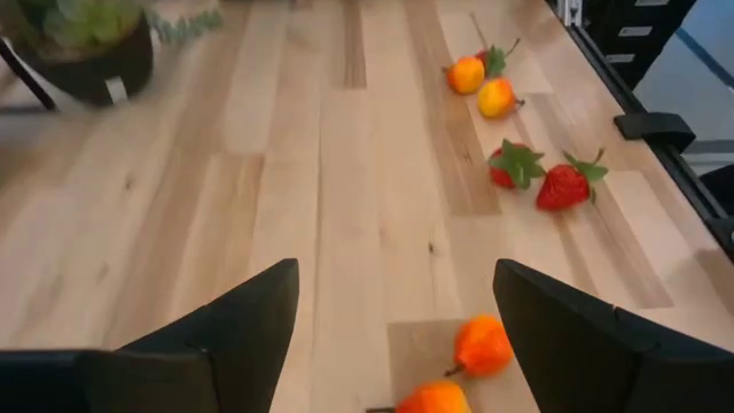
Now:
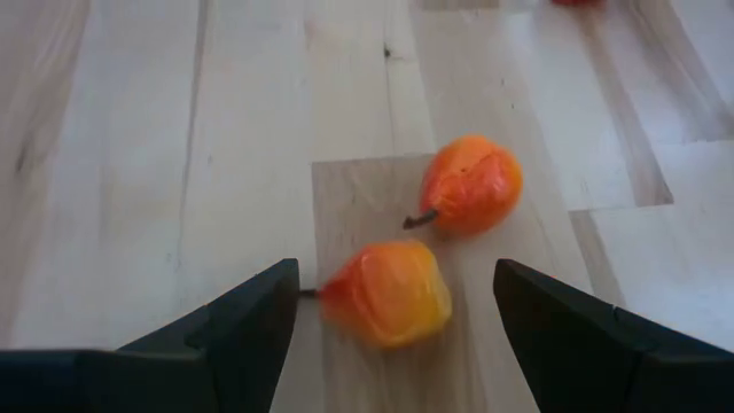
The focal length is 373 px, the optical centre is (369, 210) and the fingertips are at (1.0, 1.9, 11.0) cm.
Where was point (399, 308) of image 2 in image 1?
out of view
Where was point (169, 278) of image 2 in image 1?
[307, 401]
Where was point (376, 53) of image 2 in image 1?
[424, 249]
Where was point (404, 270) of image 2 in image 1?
[447, 403]
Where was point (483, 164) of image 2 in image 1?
[489, 336]
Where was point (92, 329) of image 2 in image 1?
out of view
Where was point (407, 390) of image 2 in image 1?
out of view
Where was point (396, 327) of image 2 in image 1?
out of view
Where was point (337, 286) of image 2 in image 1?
[406, 408]
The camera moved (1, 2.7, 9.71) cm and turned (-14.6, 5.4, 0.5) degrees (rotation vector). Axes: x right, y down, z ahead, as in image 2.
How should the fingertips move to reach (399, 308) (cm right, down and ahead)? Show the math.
Same point in image 1: out of view, so can't triangulate
Depth by eye ~ 9.1 cm
Right of the camera = (x - centre x) * depth / focal length = (399 - 369) * 9.1 / 373 = 0.7 cm
Down from the camera = (y - centre y) * depth / focal length = (308 - 210) * 9.1 / 373 = 2.4 cm
From the fingertips = (right, down, depth) - fingertips = (0.7, 2.4, 9.1) - (1.0, 1.9, 11.0) = (-0.3, 0.5, -1.9) cm
Between the fingers? yes
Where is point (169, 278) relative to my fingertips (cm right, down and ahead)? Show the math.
Same point in image 1: (307, 401)
Lens distortion: small
With the camera's turn undone = (307, 401) rotated by (14.6, -5.4, -0.5) degrees = (278, 296)
Parallax in x = 278 - 169 = 109 px
Pixels from centre = 278 - 369 = -91 px
Depth = (focal length * move right - pixels from centre * move ahead) / parallax = (373 * 1 - (-91) * 9.71) / 109 = (373 - (-883.61)) / 109 = 1256.61 / 109 = 11.5 cm
Right of the camera = (x - centre x) * depth / focal length = (169 - 369) * 11.5 / 373 = -6.2 cm
Down from the camera = (y - centre y) * depth / focal length = (278 - 210) * 11.5 / 373 = 2.1 cm
From the fingertips = (right, down, depth) - fingertips = (-6.2, 2.1, 11.5) - (1.0, 1.9, 11.0) = (-7.2, 0.2, 0.5) cm
Between the fingers? no
